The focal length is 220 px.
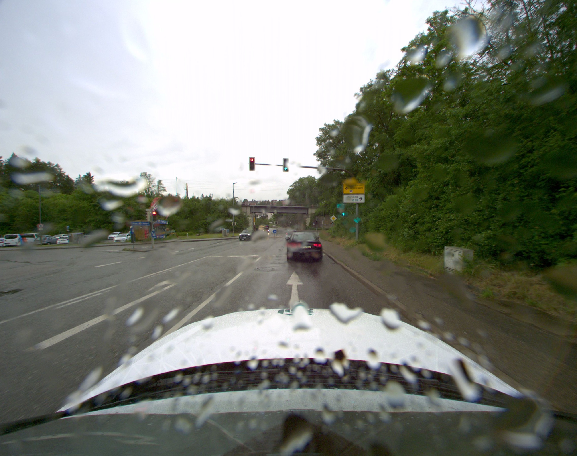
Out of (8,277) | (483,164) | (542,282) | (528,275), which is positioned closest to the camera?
(542,282)

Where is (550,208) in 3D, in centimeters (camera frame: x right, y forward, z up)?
(519, 435, 35)

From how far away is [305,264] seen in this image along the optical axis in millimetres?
9622

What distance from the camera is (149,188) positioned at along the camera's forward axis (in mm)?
79122

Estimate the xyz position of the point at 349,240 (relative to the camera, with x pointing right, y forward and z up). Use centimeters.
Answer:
(505, 1902, -119)

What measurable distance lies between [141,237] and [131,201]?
30723 mm

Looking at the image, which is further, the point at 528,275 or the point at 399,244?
the point at 399,244

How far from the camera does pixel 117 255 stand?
1417 centimetres

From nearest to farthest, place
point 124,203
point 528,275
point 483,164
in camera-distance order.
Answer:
point 528,275 → point 483,164 → point 124,203

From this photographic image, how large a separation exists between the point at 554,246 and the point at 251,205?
70.0 meters

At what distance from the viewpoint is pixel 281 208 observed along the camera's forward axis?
2946 inches

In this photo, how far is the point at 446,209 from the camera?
769 centimetres

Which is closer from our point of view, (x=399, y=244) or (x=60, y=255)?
(x=399, y=244)

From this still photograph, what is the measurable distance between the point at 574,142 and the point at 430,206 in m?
4.30

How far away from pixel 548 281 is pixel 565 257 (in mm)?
585

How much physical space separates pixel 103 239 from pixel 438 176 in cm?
5620

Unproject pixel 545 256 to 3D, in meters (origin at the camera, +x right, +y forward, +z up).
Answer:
(5.16, 4.41, -0.60)

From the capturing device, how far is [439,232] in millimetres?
7623

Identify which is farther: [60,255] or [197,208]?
[197,208]

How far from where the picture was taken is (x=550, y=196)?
4.30m

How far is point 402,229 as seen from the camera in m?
10.5

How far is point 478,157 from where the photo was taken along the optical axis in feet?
19.4

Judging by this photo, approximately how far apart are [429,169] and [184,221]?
54900mm
